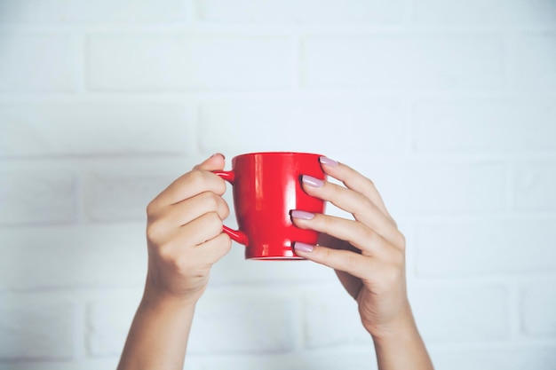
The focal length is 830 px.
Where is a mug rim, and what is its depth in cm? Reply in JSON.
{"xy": [277, 153], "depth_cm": 74.7}
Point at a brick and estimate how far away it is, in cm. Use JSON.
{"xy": [302, 126], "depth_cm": 104.1}
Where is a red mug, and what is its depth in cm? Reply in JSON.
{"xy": [272, 201], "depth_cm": 75.4}
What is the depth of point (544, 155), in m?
1.08
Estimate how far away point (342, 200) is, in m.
0.77
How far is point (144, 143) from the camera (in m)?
1.02
